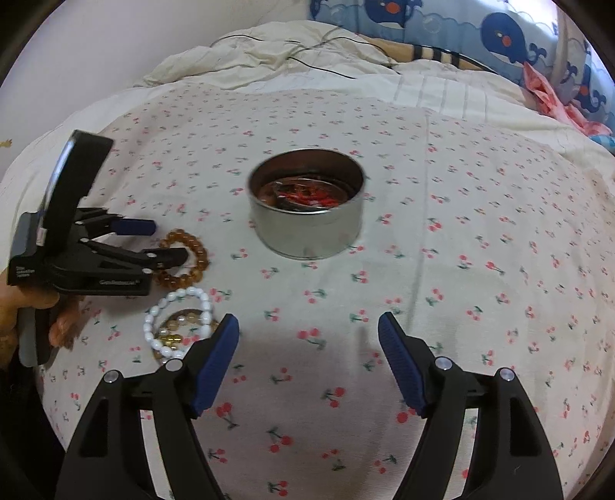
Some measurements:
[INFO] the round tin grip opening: 81 millimetres
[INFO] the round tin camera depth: 167 millimetres
